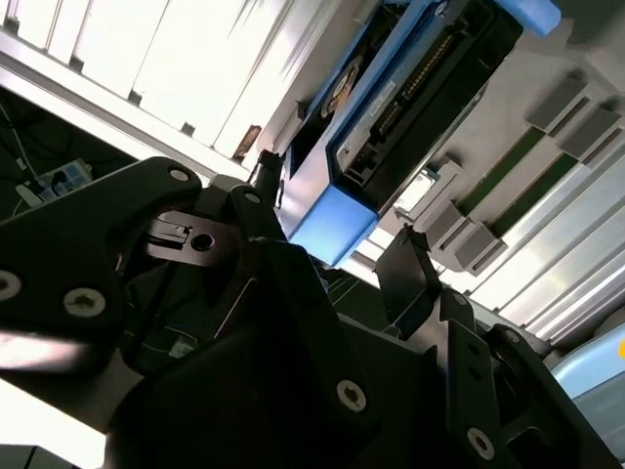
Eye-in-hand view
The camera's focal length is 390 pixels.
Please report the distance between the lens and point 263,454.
5.8 centimetres
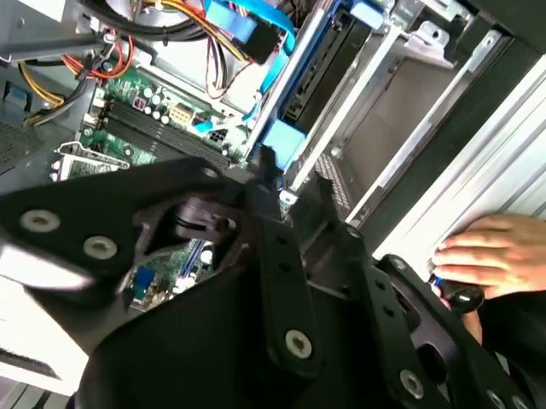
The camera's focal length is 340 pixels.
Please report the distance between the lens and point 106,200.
7.8 centimetres
